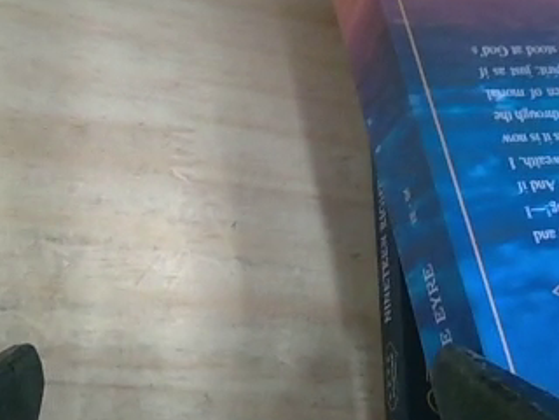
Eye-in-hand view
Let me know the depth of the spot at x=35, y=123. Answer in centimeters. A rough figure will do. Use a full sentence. From the viewpoint of this photo, the spot at x=35, y=123 is 19 centimeters away.
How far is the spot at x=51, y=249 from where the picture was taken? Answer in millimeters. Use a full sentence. The camera is separated from the spot at x=51, y=249 by 180 millimeters.
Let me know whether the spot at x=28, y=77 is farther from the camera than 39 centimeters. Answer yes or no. no
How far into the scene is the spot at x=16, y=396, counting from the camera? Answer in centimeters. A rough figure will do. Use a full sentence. The range from the camera to the spot at x=16, y=396 is 13 centimeters.
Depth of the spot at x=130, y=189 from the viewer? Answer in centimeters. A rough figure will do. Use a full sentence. Seen from the camera, the spot at x=130, y=189 lies at a depth of 19 centimeters.
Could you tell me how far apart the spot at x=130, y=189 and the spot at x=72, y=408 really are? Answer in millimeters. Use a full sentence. A string stretched from the spot at x=130, y=189 to the spot at x=72, y=408 would measure 63 millimeters.
